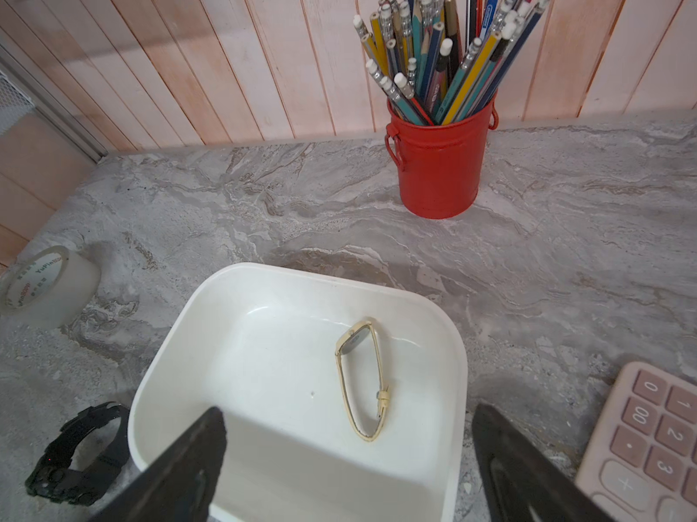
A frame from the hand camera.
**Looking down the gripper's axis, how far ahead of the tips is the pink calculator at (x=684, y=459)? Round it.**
2 inches.

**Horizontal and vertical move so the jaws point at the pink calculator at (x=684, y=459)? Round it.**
8 inches right, then 4 inches down.

